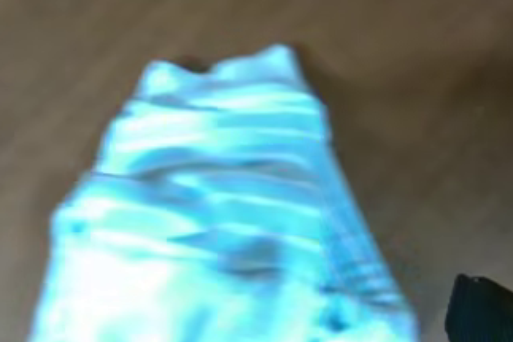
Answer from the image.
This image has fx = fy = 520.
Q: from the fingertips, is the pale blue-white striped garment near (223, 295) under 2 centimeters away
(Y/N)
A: N.
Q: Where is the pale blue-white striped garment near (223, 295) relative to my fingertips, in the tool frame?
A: 0.3 centimeters to the right / 3.1 centimeters down / 3.3 centimeters forward.
